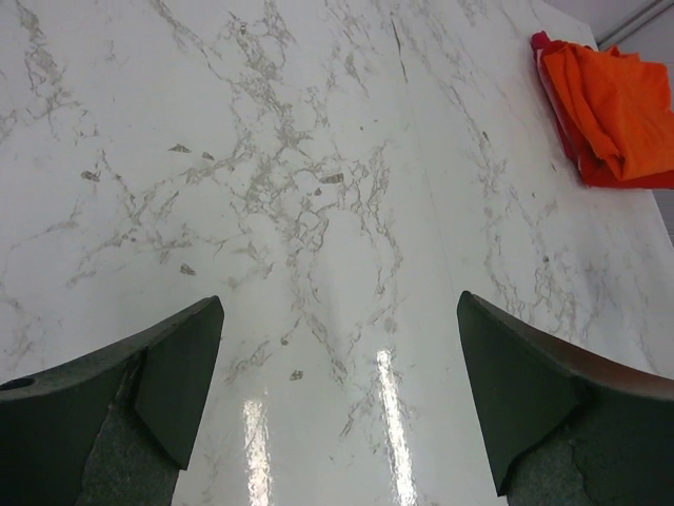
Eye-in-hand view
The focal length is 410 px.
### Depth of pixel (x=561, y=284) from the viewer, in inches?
I'd estimate 19.0 in.

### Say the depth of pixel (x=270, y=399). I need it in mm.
It's roughly 277 mm from the lens.

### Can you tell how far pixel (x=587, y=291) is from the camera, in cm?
Its depth is about 50.3 cm.

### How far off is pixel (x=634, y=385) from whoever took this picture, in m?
Approximately 0.072 m.

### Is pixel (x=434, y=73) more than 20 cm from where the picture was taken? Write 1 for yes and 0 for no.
1

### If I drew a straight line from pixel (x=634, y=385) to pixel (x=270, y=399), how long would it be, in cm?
Close to 24.0 cm.

